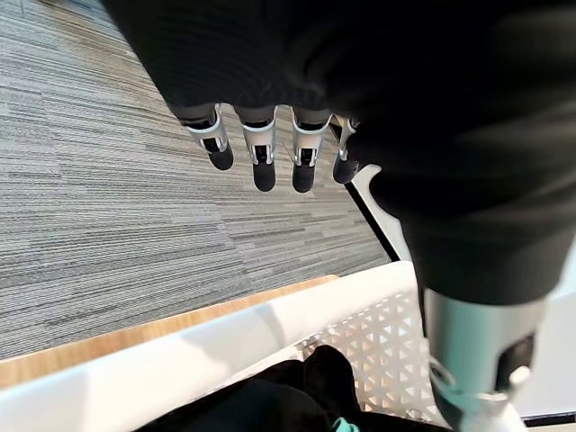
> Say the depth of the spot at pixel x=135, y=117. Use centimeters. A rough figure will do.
79cm
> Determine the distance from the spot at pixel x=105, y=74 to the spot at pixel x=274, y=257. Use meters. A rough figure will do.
0.71m
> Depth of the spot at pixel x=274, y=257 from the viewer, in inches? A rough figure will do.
34in
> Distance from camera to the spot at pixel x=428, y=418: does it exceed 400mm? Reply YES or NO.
NO
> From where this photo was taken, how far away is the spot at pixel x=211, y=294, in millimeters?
674mm
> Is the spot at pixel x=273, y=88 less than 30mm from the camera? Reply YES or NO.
NO
